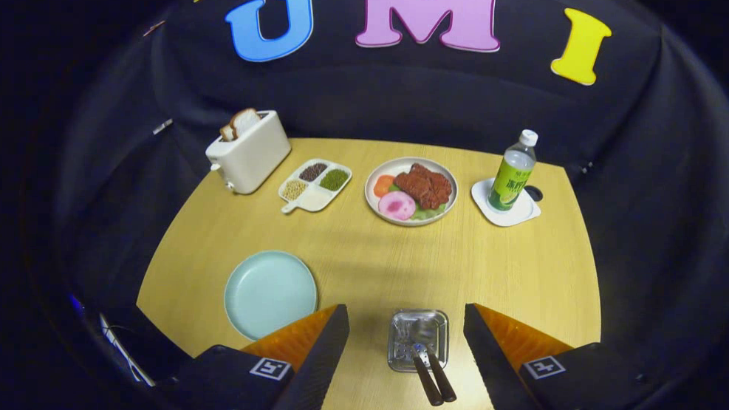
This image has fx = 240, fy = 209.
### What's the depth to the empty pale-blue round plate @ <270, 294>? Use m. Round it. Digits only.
0.40

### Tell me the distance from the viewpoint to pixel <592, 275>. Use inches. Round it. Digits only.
11

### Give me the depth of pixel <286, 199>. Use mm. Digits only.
563

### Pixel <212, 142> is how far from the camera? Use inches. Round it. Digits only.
35

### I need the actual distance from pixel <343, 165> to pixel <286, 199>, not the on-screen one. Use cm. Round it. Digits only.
17

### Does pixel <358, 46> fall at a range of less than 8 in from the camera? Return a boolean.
false

